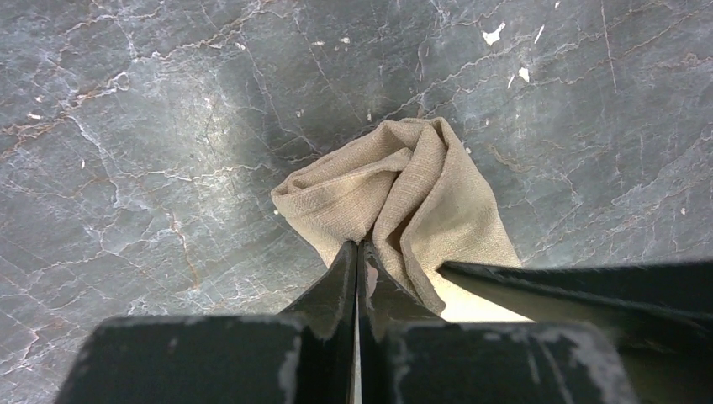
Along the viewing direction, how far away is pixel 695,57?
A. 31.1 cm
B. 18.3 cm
B
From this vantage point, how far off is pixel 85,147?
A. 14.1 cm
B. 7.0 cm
A
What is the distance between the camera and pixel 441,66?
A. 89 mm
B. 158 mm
B
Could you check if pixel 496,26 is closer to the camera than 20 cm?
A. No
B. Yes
B
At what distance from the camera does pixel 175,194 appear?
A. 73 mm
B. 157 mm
B
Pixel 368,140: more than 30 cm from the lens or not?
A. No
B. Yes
A
